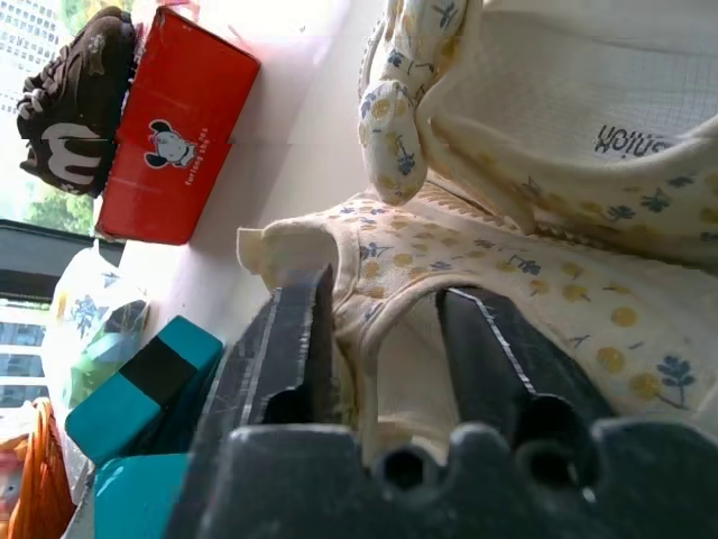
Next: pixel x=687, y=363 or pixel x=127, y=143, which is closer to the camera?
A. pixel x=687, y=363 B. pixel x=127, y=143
A. pixel x=687, y=363
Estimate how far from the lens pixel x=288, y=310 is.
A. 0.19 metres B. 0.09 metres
B. 0.09 metres
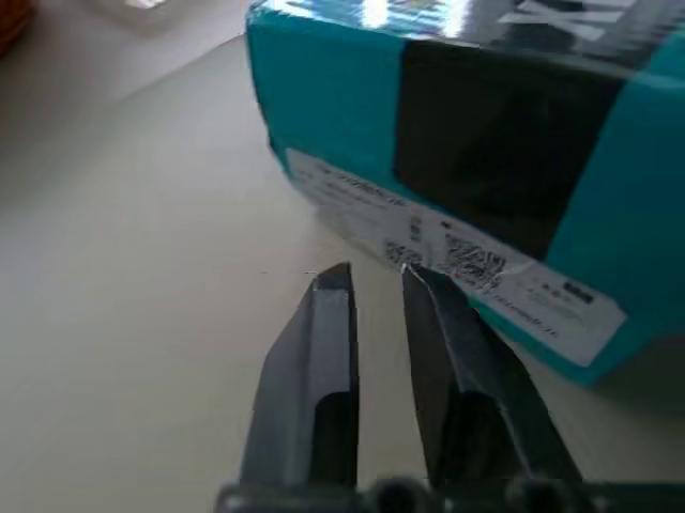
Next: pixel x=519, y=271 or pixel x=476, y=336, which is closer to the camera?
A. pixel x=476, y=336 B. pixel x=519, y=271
A. pixel x=476, y=336
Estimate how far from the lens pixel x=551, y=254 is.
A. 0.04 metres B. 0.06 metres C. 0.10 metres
C. 0.10 metres
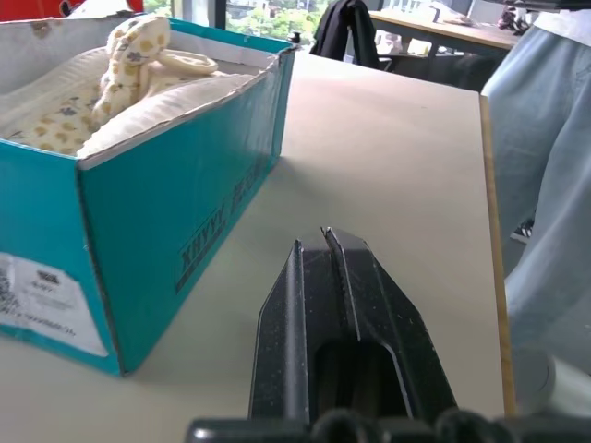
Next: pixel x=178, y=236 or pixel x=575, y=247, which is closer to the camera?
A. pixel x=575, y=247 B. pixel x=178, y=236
B. pixel x=178, y=236
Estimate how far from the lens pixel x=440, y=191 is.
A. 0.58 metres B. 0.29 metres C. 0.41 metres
B. 0.29 metres
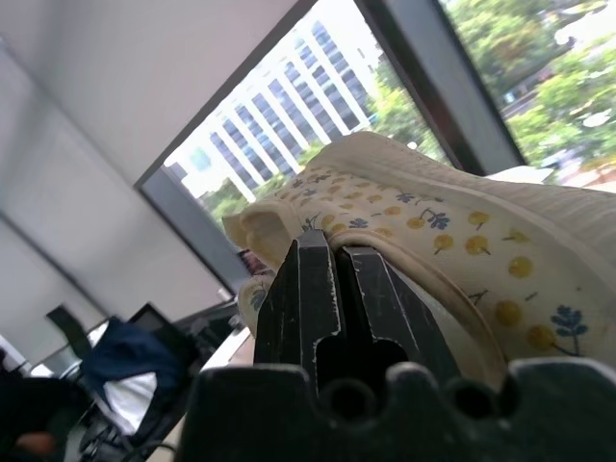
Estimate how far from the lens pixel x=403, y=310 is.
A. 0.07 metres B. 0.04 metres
A. 0.07 metres
